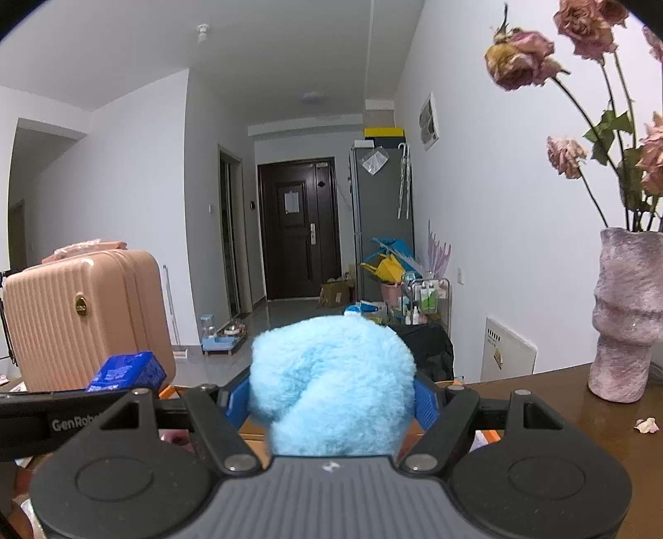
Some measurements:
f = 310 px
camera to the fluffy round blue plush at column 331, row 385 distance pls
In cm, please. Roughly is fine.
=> 11 centimeters
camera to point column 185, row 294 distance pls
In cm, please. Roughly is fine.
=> 252 centimeters
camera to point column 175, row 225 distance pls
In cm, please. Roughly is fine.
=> 238 centimeters
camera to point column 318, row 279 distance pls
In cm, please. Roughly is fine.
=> 470 centimeters
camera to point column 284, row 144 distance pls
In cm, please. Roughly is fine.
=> 419 centimeters
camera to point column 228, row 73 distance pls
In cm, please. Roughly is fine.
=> 232 centimeters
